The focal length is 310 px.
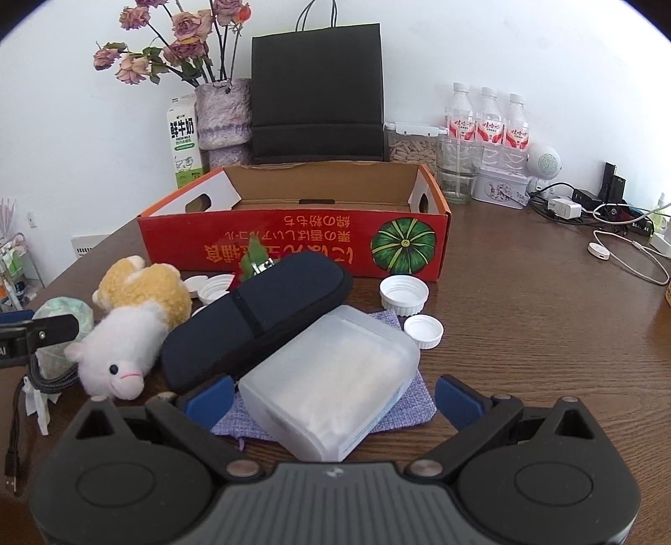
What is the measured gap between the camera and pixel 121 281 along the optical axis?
0.21 m

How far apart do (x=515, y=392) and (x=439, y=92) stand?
0.60 metres

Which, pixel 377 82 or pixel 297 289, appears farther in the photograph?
pixel 377 82

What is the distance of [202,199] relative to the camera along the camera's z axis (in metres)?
0.40

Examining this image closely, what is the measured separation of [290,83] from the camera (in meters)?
0.47

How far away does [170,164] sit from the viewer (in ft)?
2.31

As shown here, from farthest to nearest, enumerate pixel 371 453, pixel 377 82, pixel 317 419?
pixel 377 82 > pixel 371 453 > pixel 317 419

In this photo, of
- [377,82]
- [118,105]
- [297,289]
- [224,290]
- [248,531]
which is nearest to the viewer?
[248,531]

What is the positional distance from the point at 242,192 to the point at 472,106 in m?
0.47

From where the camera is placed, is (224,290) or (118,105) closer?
(224,290)

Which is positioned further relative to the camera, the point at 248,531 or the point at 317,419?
the point at 317,419

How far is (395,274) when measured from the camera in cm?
28.7

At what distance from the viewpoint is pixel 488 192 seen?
1.623 ft

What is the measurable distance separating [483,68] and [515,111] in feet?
0.37

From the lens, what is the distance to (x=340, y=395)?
141 millimetres

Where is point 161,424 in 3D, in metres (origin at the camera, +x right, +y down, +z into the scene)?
(-0.046, 0.032, 0.069)

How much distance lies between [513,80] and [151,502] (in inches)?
30.03

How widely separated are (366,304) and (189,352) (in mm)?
149

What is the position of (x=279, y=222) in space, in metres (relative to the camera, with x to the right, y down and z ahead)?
(-0.050, -0.071, 0.269)

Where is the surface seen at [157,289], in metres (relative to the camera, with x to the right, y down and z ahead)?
(-0.132, -0.010, 0.202)

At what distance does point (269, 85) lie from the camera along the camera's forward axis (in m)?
0.47

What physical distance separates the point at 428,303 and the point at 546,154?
1.664 feet

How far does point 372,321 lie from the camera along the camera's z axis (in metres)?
0.18
